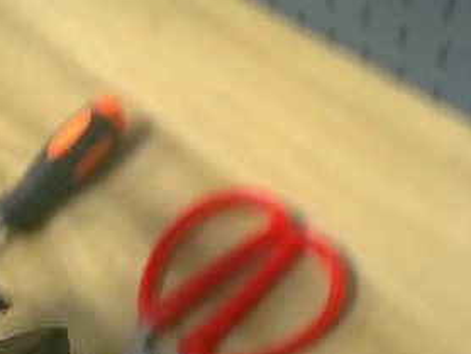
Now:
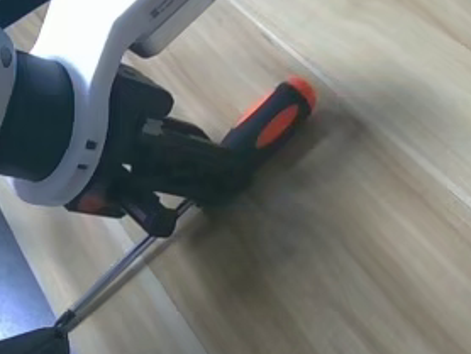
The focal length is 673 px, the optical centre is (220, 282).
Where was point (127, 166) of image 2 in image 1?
moved
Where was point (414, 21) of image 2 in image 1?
[212, 33]
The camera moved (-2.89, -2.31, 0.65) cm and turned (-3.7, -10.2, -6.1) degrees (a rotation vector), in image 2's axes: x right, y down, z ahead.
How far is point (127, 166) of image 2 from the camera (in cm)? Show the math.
Same point in image 1: it moved, so can't triangulate
Depth ~ 30.5 cm
